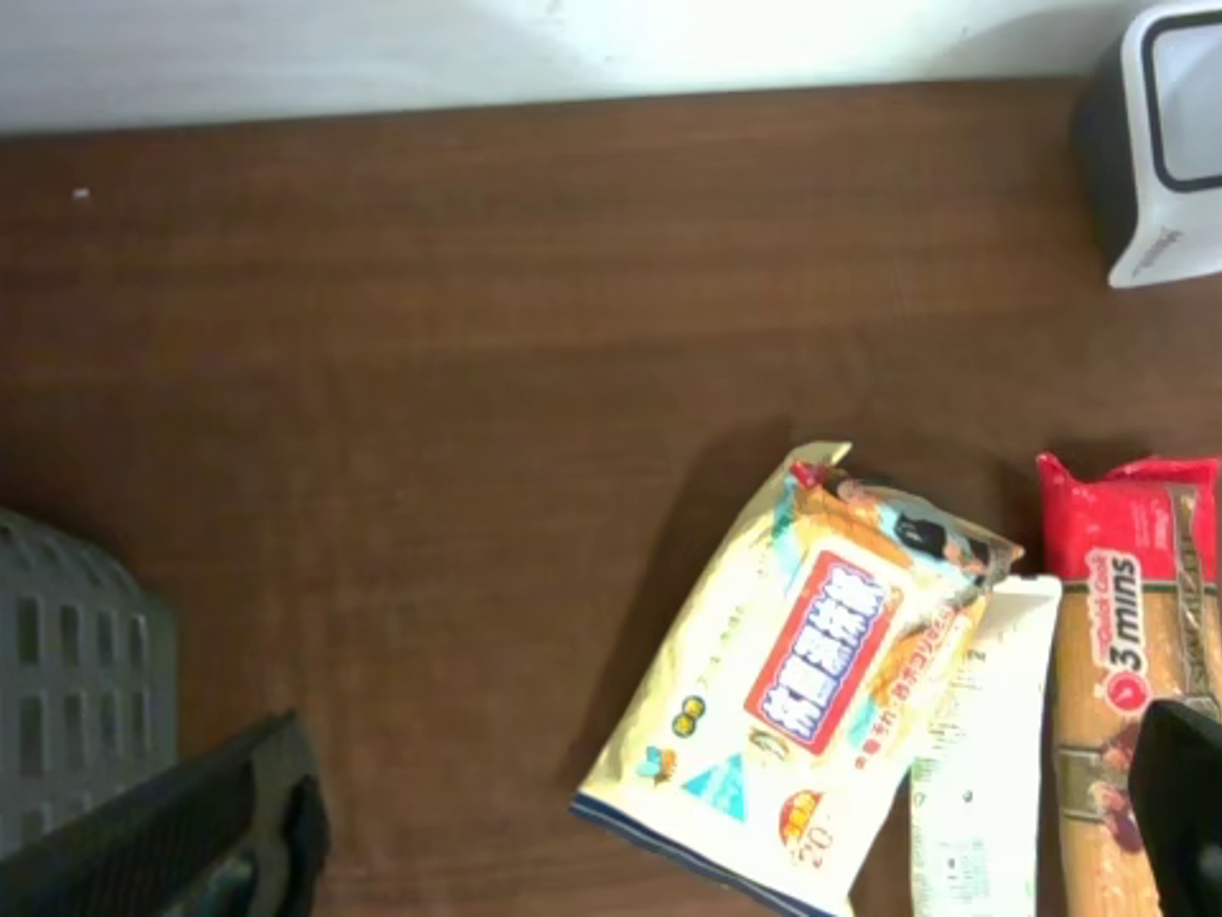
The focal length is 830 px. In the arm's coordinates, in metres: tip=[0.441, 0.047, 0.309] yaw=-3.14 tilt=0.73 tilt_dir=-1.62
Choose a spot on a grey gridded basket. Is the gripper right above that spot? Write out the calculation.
Grey gridded basket: pixel (19, 666)
Where the gripper would land: (698, 706)
Offset right in the picture ≈ -0.237 m
Offset up in the picture ≈ 0.011 m
Picture right, in the arm's axes = (cos(yaw), sin(yaw)) = (cos(-3.14), sin(-3.14)) = (-1.000, -0.002)
Picture up, in the arm's axes = (-sin(yaw), cos(yaw)) = (0.002, -1.000)
Move = offset right × picture right + offset up × picture up = -0.237 × (-1.000, -0.002) + 0.011 × (0.002, -1.000) = (0.237, -0.011) m
Goal = tip + move = (0.441, 0.047) + (0.237, -0.011) = (0.678, 0.036) m
Distance to move = √(0.237² + (-0.011)²) = 0.237 m
Lined up (within 0.02 m)? 0.237 ≥ 0.02, so no
